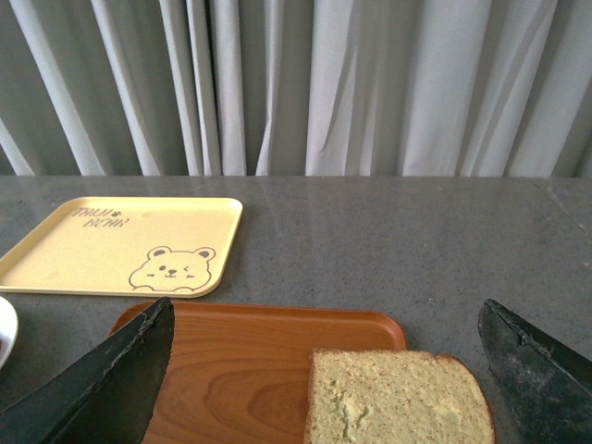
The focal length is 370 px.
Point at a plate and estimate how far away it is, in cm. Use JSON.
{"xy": [157, 247], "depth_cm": 52.7}
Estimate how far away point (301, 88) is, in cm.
63.5
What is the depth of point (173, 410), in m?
0.322
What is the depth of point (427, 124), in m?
0.629
